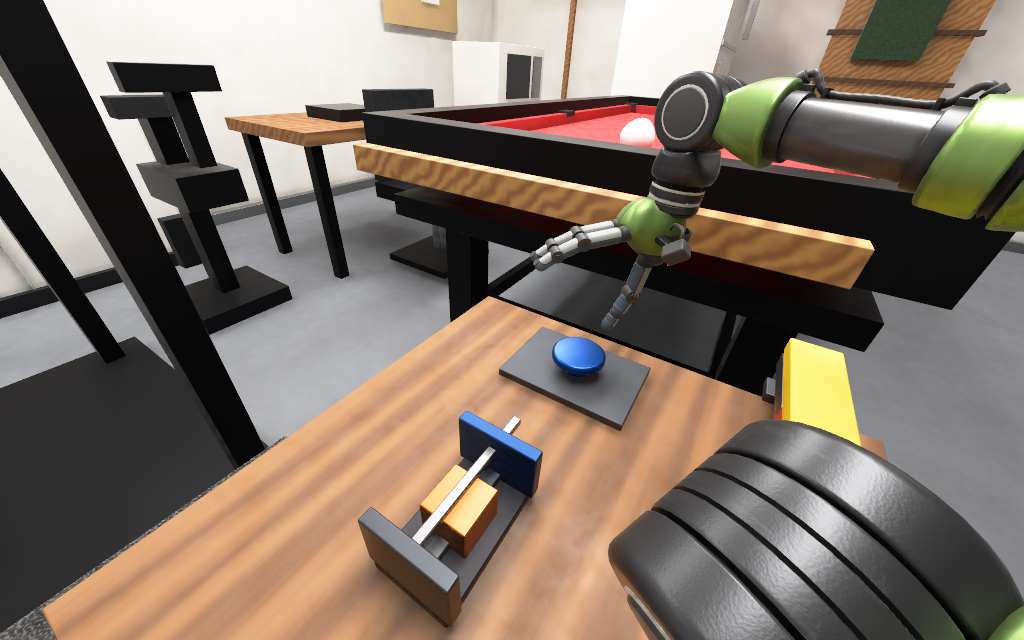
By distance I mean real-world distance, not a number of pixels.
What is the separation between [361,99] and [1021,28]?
5.06 metres

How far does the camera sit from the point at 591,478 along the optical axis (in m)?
0.41

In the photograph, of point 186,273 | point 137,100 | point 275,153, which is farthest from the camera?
point 275,153

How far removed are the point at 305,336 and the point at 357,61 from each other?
287.7 centimetres

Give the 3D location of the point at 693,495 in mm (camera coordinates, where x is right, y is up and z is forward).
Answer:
(54, -53, 113)

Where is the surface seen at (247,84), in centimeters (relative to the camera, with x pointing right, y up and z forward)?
(-190.3, 169.4, 271.0)

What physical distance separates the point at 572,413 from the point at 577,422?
0.01 meters

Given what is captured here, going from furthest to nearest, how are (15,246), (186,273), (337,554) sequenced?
(186,273), (15,246), (337,554)

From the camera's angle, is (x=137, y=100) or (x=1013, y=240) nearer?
(x=137, y=100)

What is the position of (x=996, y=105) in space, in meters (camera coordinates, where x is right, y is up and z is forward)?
(0.308, 0.136, 0.239)

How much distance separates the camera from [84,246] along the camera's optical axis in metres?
1.91

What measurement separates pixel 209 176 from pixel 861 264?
1.96m

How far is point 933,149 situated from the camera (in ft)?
0.85

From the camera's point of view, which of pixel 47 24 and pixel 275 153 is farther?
pixel 275 153

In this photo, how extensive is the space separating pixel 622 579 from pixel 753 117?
0.38 metres

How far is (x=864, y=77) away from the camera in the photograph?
9.494 feet

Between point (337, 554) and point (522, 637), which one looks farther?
point (337, 554)

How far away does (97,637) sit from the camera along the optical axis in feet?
0.91

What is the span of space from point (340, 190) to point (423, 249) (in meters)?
1.73

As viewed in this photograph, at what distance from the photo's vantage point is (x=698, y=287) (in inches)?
34.54

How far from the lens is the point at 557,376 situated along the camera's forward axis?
1.712 feet

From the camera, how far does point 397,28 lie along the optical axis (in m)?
3.55

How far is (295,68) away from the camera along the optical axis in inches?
115.58
